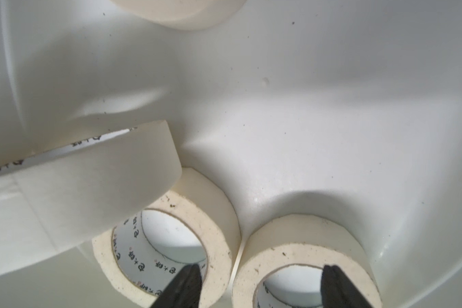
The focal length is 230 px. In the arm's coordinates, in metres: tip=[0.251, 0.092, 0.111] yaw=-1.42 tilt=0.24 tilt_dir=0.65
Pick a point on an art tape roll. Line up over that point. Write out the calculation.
Art tape roll: at (28, 208)
Where the gripper would land: (280, 180)
Gap right in the image ≈ -0.105 m
Gap up in the image ≈ 0.023 m (measured in the arm's xy plane; from this camera angle, the point appears below the landing spot)
Image right, in the arm's axes = (cos(yaw), sin(yaw)) = (cos(-1.42), sin(-1.42)) = (0.150, -0.989)
Image up, in the arm's axes = (-sin(yaw), cos(yaw)) = (0.989, 0.150)
Move = gap right × image right + gap up × image up = -0.105 × (0.150, -0.989) + 0.023 × (0.989, 0.150) = (0.007, 0.107) m
Target = tip + move = (0.251, 0.092) + (0.007, 0.107) = (0.258, 0.199) m
Length of the move = √(0.007² + 0.107²) = 0.107 m
Lined up already (within 0.02 m)? 0.107 ≥ 0.02, so no
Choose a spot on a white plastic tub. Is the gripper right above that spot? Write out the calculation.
White plastic tub: at (387, 102)
Where the gripper would land: (280, 180)
Gap right in the image ≈ 0.077 m
Gap up in the image ≈ 0.061 m
Image right, in the arm's axes = (cos(yaw), sin(yaw)) = (cos(-1.42), sin(-1.42)) = (0.150, -0.989)
Image up, in the arm's axes = (-sin(yaw), cos(yaw)) = (0.989, 0.150)
Move = gap right × image right + gap up × image up = 0.077 × (0.150, -0.989) + 0.061 × (0.989, 0.150) = (0.072, -0.067) m
Target = tip + move = (0.251, 0.092) + (0.072, -0.067) = (0.323, 0.025) m
Length of the move = √(0.072² + (-0.067)²) = 0.098 m
Lined up (within 0.02 m)? 0.098 ≥ 0.02, so no
